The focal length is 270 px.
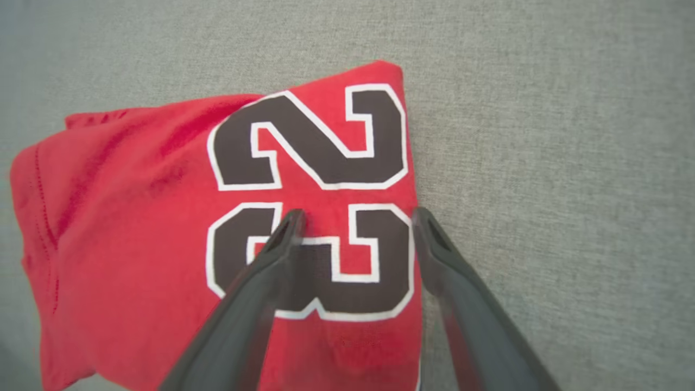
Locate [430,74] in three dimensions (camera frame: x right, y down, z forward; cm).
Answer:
(4.5, -6.4, 14.4)

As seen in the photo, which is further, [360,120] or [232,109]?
[232,109]

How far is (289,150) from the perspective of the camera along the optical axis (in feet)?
0.354

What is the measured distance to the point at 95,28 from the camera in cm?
25.9

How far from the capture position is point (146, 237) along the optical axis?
12.0 centimetres

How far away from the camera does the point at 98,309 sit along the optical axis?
118 mm

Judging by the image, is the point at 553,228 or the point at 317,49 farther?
the point at 317,49

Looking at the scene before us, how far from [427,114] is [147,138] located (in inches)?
5.64

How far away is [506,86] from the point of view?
0.436 ft

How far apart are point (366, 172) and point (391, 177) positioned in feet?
0.033

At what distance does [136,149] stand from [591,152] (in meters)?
0.217

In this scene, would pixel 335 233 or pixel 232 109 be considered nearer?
pixel 335 233

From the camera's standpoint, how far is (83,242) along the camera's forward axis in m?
0.125

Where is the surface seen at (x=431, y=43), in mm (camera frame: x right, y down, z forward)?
(48, -84, 149)

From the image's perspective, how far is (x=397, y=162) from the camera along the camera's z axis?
0.104 meters

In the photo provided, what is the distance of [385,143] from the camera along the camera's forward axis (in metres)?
0.104

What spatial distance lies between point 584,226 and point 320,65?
0.521 feet
